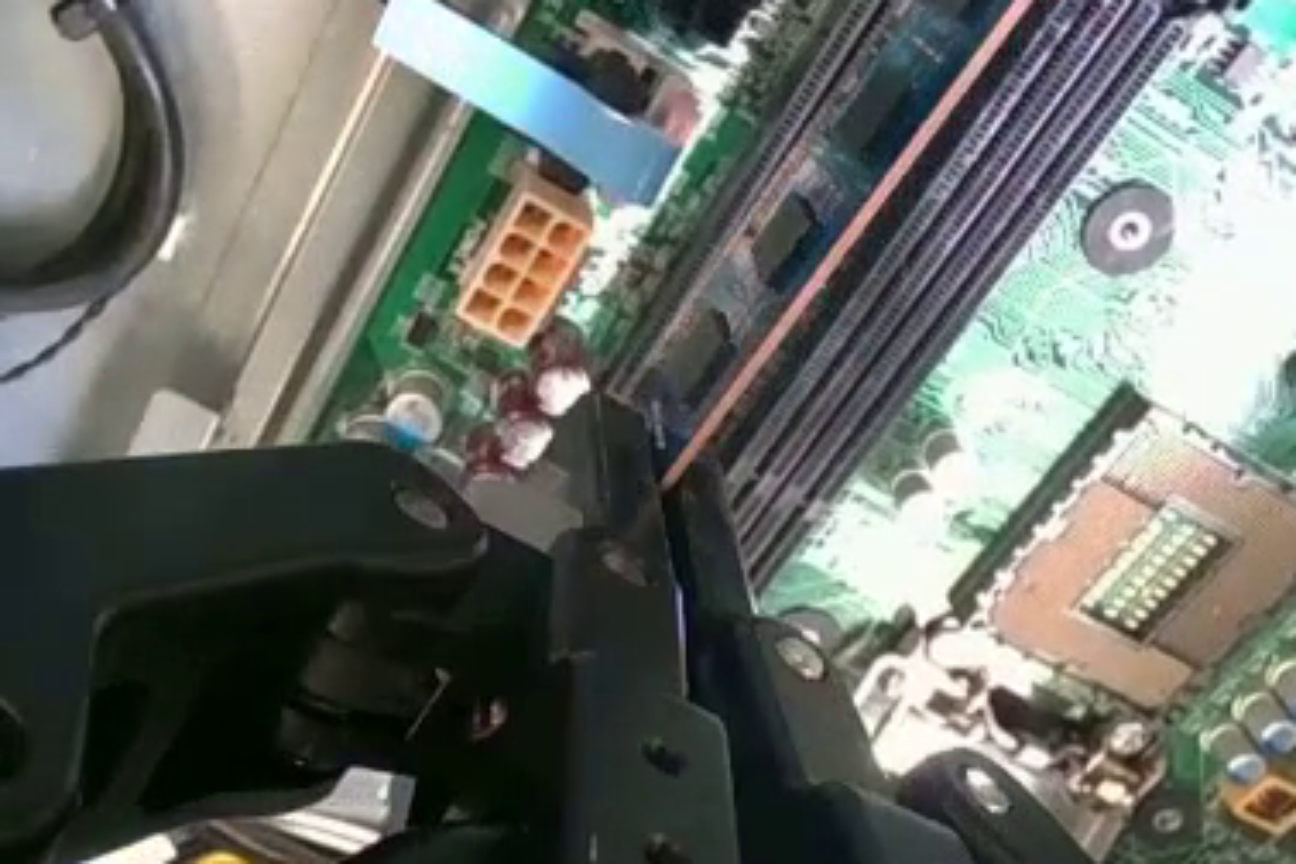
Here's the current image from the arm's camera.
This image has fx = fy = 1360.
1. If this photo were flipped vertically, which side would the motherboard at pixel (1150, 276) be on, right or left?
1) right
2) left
1
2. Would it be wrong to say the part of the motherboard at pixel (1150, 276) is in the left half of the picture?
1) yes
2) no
1
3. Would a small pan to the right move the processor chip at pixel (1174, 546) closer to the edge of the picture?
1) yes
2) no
2
